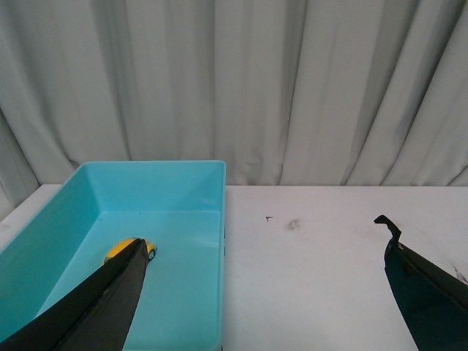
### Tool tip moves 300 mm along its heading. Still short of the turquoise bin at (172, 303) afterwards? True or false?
False

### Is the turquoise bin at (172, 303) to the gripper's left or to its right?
Left

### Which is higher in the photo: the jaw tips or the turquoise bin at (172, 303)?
The jaw tips

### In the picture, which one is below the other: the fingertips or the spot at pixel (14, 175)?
The fingertips

